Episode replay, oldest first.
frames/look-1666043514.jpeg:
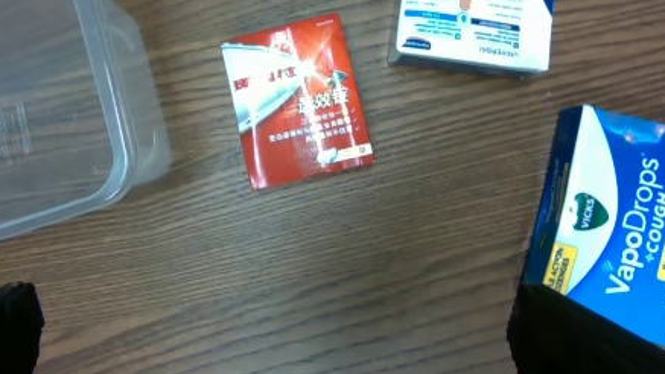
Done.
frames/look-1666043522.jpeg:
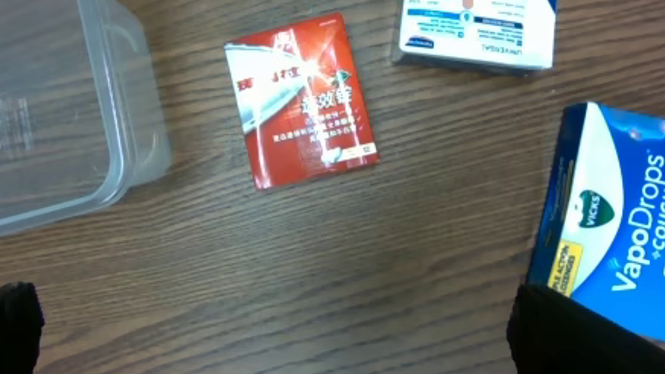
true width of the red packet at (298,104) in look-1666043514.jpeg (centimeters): 7
